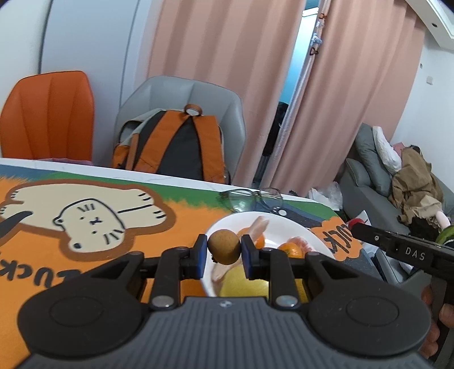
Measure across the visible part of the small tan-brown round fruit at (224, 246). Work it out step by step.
Physical size ≈ 2.1 cm
Edge pixels: (212, 254), (238, 238)
Size in pixels = sqrt((238 - 212)^2 + (254 - 238)^2) = 31 px
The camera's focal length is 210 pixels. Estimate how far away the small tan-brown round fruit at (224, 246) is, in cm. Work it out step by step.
Depth = focal length * physical size / size in pixels = 210 * 2.1 / 31 = 14.2 cm
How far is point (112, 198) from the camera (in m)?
0.320
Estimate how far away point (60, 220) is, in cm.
24.6
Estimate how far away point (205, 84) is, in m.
0.733
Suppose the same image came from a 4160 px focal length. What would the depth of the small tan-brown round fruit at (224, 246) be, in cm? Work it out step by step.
Depth = focal length * physical size / size in pixels = 4160 * 2.1 / 31 = 281.8 cm
